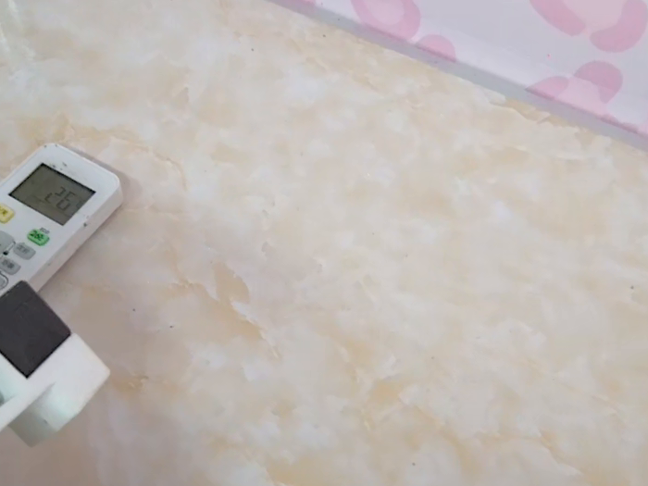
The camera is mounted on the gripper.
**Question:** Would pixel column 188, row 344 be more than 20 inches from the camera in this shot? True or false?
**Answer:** false

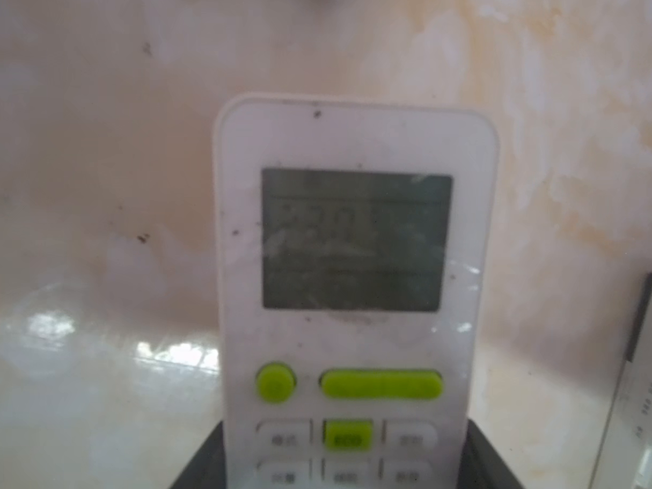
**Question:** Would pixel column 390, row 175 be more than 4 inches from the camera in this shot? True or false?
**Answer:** false

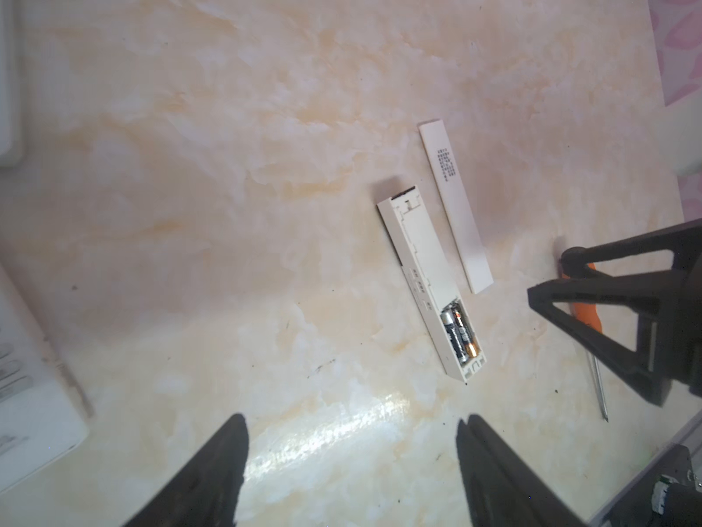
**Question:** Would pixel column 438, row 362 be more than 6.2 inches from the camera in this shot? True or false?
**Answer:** true

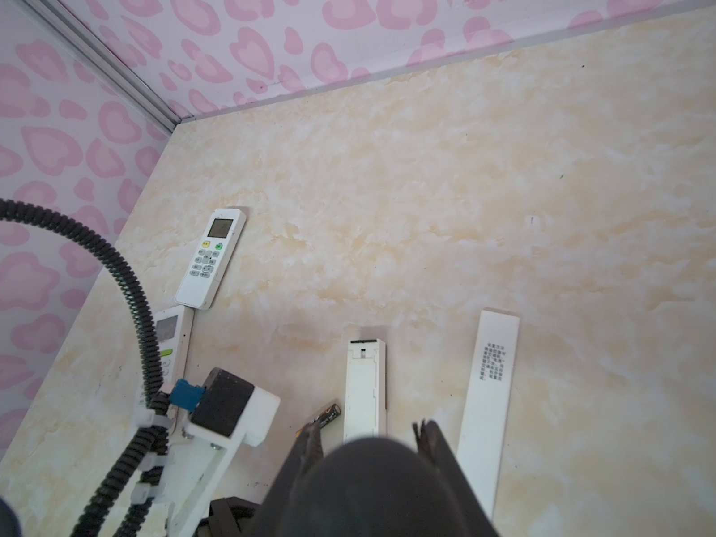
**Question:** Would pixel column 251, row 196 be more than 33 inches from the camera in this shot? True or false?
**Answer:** false

